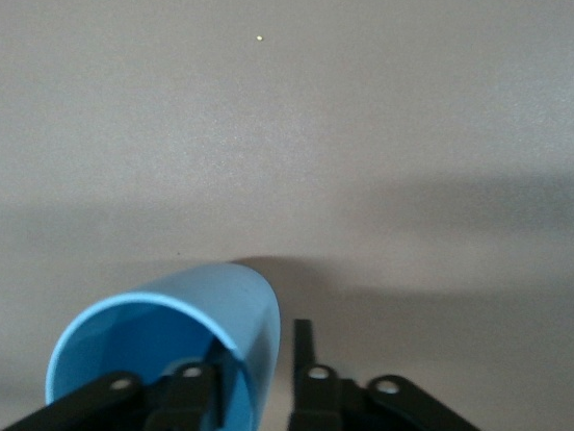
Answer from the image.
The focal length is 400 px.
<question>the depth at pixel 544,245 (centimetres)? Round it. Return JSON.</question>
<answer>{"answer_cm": 21}</answer>
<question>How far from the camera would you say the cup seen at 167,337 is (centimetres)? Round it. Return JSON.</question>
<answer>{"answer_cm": 21}</answer>
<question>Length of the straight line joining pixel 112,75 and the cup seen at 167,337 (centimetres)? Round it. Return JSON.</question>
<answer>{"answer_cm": 16}</answer>
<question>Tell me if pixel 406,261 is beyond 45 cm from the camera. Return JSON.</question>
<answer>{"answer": false}</answer>
